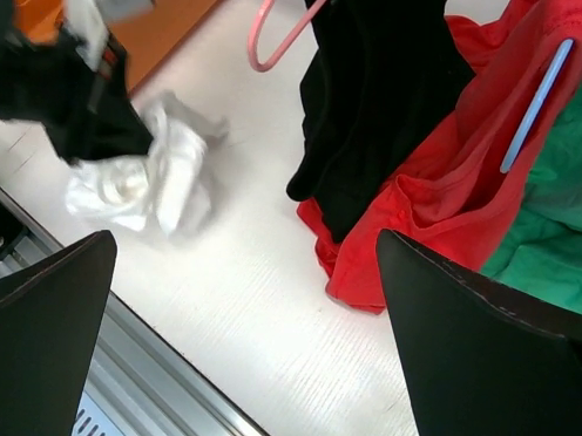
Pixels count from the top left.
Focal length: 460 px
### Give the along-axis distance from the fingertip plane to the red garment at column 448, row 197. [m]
To be level with the red garment at column 448, row 197, the gripper must still advance 0.13 m.

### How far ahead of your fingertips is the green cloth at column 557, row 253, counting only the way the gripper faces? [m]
Looking down the gripper's axis, the fingertips are behind the green cloth by 0.11 m.

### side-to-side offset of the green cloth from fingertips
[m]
The lateral shift required before the jaws line up with the green cloth is 0.26 m to the right.

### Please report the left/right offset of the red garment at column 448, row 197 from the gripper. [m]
The off-center distance of the red garment at column 448, row 197 from the gripper centerline is 0.15 m to the right.

